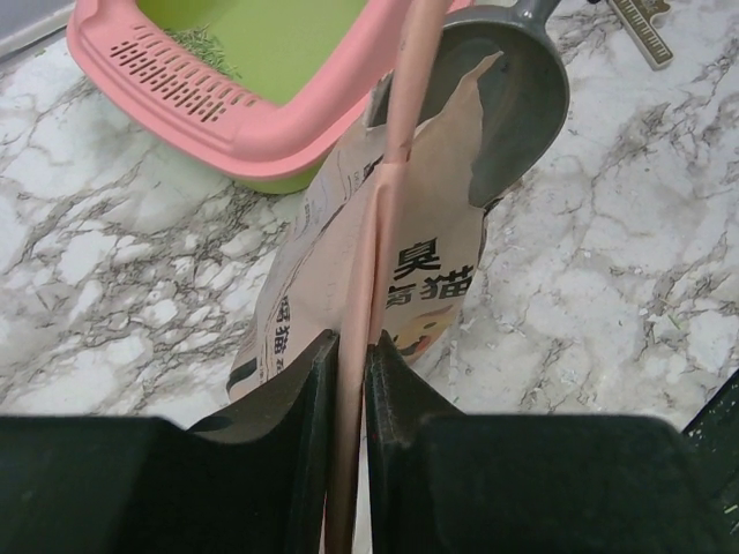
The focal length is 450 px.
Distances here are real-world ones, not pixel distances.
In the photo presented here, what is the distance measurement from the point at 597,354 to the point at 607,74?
30.3cm

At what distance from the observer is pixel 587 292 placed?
397 millimetres

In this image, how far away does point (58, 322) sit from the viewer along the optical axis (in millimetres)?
392

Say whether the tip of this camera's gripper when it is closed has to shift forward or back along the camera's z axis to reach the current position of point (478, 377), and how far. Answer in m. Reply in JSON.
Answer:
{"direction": "forward", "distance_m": 0.226}

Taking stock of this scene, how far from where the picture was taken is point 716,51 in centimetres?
48.3

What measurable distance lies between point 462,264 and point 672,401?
10.87 inches

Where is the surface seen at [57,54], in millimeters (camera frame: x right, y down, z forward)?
(-346, -250, 489)

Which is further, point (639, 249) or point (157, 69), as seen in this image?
point (639, 249)

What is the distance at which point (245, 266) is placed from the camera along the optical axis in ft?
1.34

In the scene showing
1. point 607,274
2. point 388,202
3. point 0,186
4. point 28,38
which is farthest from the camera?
point 28,38

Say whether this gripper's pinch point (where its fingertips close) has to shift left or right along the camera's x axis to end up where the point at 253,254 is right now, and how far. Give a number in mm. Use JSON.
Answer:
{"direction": "left", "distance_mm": 102}

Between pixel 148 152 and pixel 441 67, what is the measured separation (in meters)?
0.37

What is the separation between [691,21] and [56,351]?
72.4 cm

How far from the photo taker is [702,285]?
1.309ft

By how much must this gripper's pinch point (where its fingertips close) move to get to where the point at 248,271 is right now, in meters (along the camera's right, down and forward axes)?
(-0.105, -0.029, 0.257)

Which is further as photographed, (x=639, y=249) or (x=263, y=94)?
(x=263, y=94)

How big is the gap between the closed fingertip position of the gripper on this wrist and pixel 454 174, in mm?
72

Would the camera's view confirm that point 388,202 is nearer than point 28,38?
Yes

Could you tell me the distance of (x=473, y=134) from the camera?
161 millimetres

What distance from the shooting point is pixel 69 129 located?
0.46 metres

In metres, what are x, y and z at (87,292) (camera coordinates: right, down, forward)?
(-0.256, 0.008, 0.401)

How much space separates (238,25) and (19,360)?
397 mm

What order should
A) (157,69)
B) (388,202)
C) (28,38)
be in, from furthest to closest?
1. (28,38)
2. (157,69)
3. (388,202)

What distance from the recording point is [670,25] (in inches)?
19.47

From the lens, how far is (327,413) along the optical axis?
11.1 centimetres

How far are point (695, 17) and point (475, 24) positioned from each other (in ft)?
1.64

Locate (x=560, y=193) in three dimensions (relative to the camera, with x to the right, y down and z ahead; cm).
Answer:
(17.8, -8.6, 42.9)
